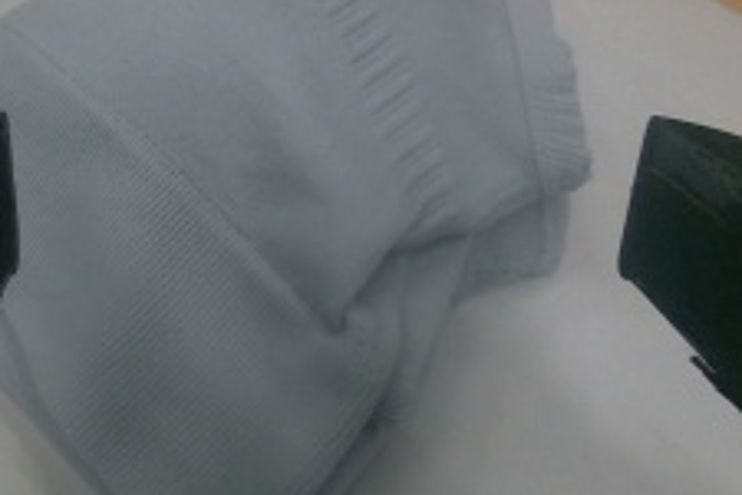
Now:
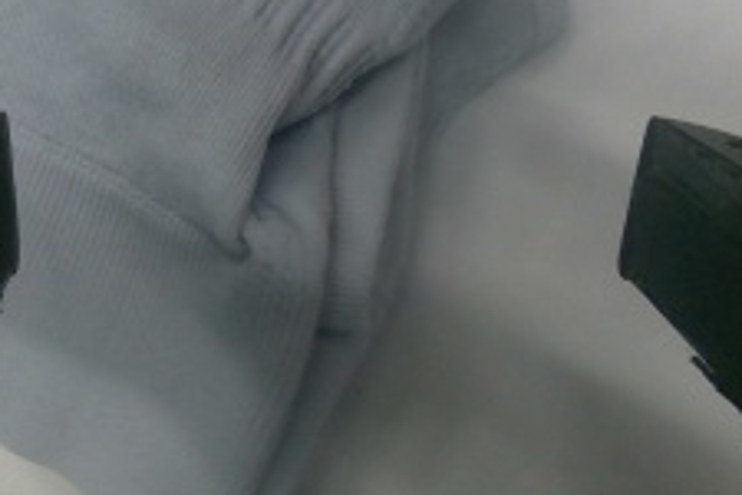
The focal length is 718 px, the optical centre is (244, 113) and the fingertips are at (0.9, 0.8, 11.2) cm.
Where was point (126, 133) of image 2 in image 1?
[272, 209]
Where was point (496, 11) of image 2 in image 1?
[517, 235]
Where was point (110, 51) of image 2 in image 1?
[292, 146]
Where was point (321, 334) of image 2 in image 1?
[370, 422]
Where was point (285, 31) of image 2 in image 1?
[412, 182]
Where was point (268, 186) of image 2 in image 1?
[371, 287]
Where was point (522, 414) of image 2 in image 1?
out of view
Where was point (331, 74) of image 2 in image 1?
[432, 224]
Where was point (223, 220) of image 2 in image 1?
[337, 297]
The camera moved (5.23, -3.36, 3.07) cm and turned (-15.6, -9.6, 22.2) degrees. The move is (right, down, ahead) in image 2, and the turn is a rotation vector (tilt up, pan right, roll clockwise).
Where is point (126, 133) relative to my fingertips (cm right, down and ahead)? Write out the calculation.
Same point in image 1: (272, 209)
Lens distortion: small
Without the rotation = (272, 209) rotated by (15.6, 9.6, -22.2) degrees = (390, -25)
Parallax in x = 390 - 126 = 264 px
Pixels from centre = 390 - 244 = 146 px
Depth = (focal length * move right - pixels from centre * move ahead) / parallax = (718 * 5.23 - 146 * 3.07) / 264 = (3755.14 - 448.22) / 264 = 3306.92 / 264 = 12.5 cm
Right of the camera = (x - centre x) * depth / focal length = (126 - 244) * 12.5 / 718 = -2.1 cm
Down from the camera = (y - centre y) * depth / focal length = (133 - 113) * 12.5 / 718 = 0.3 cm
Offset = (right, down, depth) - fingertips = (-2.1, 0.3, 12.5) - (0.9, 0.8, 11.2) = (-3.0, -0.5, 1.3) cm
Between the fingers? maybe
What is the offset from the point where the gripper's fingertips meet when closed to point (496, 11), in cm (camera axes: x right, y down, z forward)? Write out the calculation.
Same point in image 1: (517, 235)
Lens distortion: small
Without the rotation = (517, 235) rotated by (15.6, 9.6, -22.2) degrees = (657, -104)
Parallax in x = 657 - 496 = 161 px
Pixels from centre = 657 - 244 = 413 px
Depth = (focal length * move right - pixels from centre * move ahead) / parallax = (718 * 5.23 - 413 * 3.07) / 161 = (3755.14 - 1267.91) / 161 = 2487.23 / 161 = 15.4 cm
Right of the camera = (x - centre x) * depth / focal length = (496 - 244) * 15.4 / 718 = 5.4 cm
Down from the camera = (y - centre y) * depth / focal length = (11 - 113) * 15.4 / 718 = -2.2 cm
Offset = (right, down, depth) - fingertips = (5.4, -2.2, 15.4) - (0.9, 0.8, 11.2) = (4.5, -3.0, 4.2) cm
Between the fingers? no
